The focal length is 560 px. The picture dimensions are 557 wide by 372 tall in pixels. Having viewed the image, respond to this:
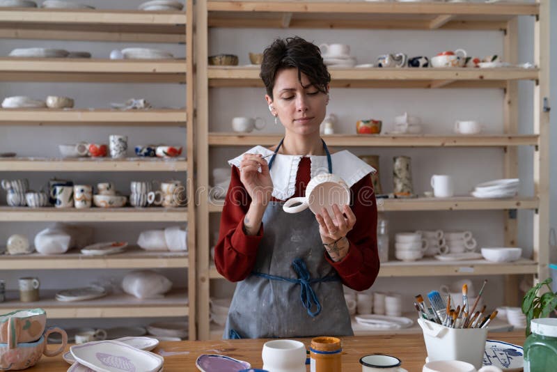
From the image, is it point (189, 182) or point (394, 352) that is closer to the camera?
point (394, 352)

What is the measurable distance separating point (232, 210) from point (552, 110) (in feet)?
8.59

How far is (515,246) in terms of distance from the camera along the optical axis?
3.34m

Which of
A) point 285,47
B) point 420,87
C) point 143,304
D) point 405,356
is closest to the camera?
point 405,356

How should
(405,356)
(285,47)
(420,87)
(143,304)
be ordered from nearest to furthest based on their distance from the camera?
1. (405,356)
2. (285,47)
3. (143,304)
4. (420,87)

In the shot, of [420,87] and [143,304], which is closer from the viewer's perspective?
[143,304]

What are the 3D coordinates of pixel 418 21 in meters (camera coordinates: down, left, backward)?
(-0.96, -0.82, -3.24)

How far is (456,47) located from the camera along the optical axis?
3.34 m

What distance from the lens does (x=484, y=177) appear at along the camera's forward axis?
3371mm

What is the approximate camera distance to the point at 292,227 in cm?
162

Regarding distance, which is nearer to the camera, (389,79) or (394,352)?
(394,352)

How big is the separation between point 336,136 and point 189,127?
0.76 m

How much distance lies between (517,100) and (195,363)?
9.20 feet

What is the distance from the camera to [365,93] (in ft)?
10.8

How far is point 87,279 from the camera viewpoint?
10.4ft

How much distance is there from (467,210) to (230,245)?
2223 mm

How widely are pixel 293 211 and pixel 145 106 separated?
5.74 feet

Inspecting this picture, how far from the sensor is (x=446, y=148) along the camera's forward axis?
3342 mm

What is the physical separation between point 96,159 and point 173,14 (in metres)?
0.83

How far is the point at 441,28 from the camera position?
3307mm

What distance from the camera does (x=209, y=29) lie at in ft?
10.6

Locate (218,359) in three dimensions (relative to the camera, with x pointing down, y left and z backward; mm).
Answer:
(378, 131, -1213)

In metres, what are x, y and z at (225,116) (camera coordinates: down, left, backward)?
(-0.40, 0.31, -3.24)
